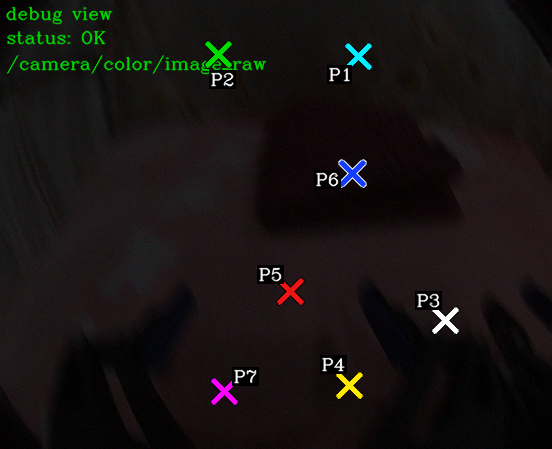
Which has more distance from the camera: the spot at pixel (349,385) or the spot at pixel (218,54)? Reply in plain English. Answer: The spot at pixel (218,54) is further away.
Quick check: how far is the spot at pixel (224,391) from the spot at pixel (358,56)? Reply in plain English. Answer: Best guess: 25in.
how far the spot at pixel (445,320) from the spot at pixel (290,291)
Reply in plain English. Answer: It's about 5in.
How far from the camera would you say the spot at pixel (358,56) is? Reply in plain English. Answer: I'd say 15in.
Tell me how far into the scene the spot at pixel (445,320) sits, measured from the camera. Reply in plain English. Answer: Somewhere near 4in.
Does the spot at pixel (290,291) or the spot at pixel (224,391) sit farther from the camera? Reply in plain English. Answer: The spot at pixel (290,291) is deeper.
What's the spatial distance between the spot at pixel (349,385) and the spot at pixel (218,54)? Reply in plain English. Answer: Close to 26in.
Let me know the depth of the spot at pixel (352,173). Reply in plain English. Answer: The spot at pixel (352,173) sits about 7in away.
